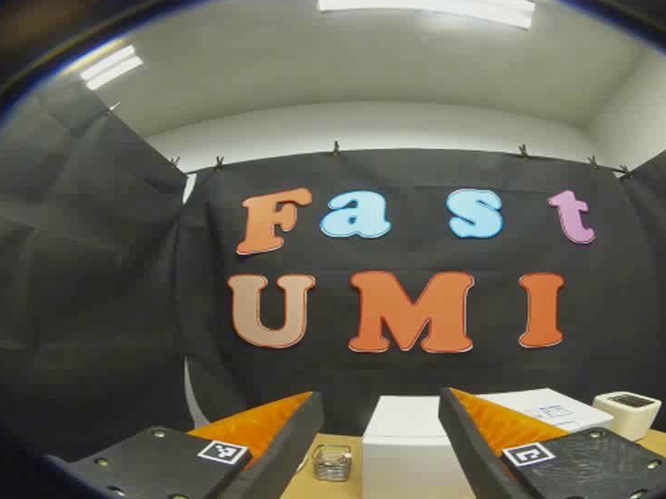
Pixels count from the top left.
Out of pixel (319, 169) and pixel (387, 82), the one further from the camera is pixel (387, 82).
Of the pair pixel (133, 224) and pixel (510, 130), the one farther out is pixel (510, 130).
From the viewpoint of this photo, pixel (540, 326) is 0.75m away.
Along the camera's viewing axis, pixel (416, 67) is 1.61m out.
The depth of pixel (153, 230) is 1.06m.
The distance separating pixel (510, 130) and pixel (319, 169) is roughly 1.55m.
